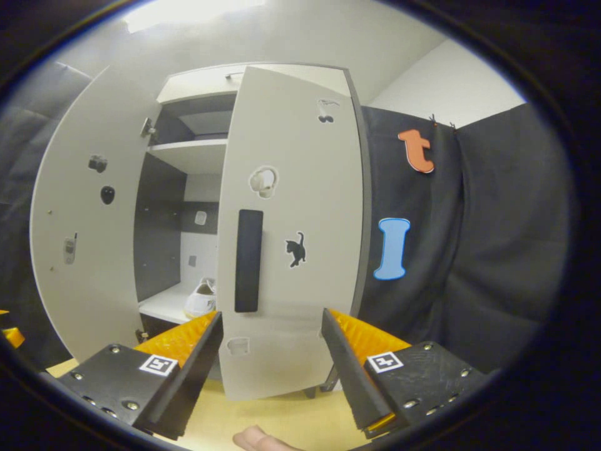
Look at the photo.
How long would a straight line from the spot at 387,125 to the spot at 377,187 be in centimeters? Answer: 40.9
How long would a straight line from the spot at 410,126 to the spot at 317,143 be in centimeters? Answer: 91.5
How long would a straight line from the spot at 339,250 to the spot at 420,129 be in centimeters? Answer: 102.3
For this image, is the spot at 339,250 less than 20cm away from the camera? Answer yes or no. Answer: no
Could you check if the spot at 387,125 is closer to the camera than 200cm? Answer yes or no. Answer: yes
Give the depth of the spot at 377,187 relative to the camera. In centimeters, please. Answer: 86.7
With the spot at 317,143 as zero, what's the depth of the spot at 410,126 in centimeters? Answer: 53.9
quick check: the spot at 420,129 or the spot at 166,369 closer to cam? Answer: spot at 166,369
